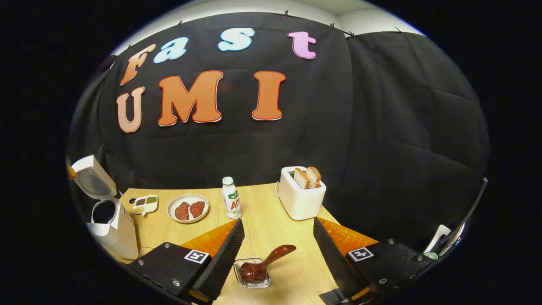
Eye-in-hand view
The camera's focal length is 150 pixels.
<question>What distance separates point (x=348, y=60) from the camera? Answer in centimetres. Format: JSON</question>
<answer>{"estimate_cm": 66.1}</answer>
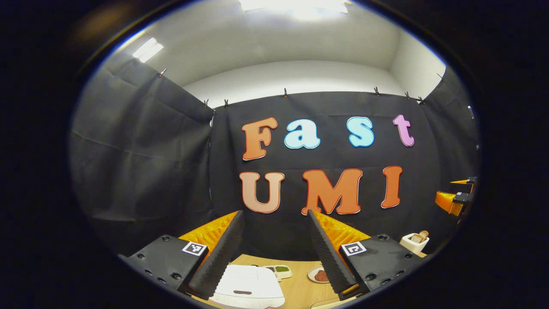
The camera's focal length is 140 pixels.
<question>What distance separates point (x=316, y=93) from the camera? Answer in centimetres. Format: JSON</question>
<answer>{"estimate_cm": 97.1}</answer>
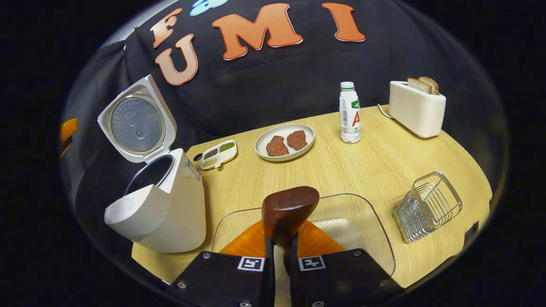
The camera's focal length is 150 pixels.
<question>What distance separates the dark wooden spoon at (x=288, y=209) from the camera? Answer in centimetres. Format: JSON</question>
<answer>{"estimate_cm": 7.5}</answer>
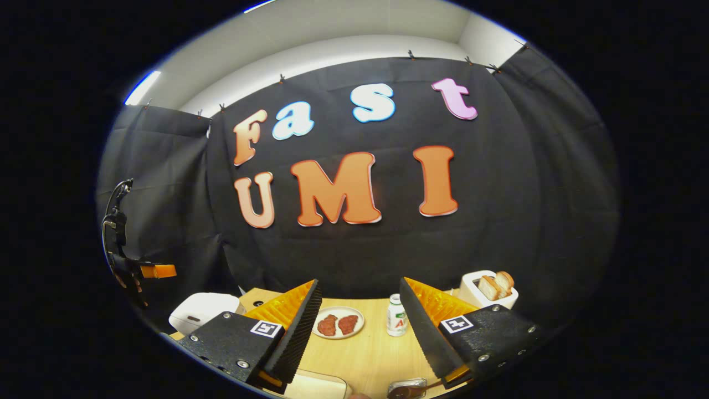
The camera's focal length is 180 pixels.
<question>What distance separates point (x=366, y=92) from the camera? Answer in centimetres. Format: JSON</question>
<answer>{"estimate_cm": 67.9}</answer>
